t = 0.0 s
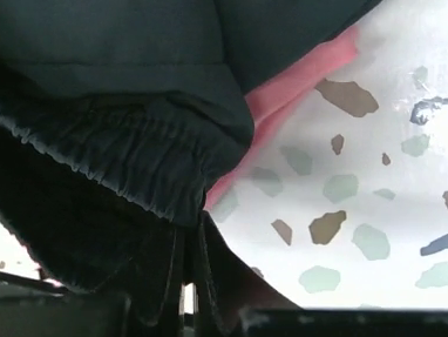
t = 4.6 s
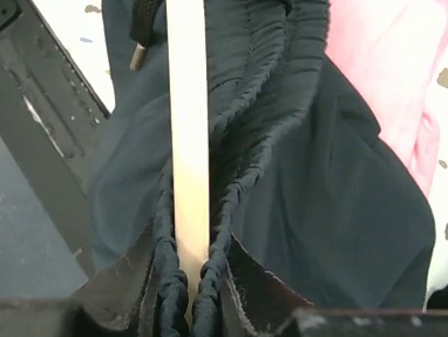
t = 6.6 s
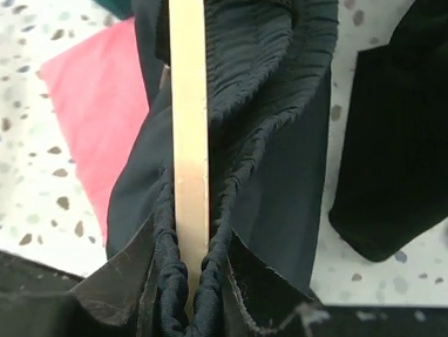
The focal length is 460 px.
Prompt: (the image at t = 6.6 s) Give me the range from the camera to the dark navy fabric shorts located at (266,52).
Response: 148 mm

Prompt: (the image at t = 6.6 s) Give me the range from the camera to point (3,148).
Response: 596 mm

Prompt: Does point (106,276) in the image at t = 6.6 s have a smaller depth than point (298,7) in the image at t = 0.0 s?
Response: yes

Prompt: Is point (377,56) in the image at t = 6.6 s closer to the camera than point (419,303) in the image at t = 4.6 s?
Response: no

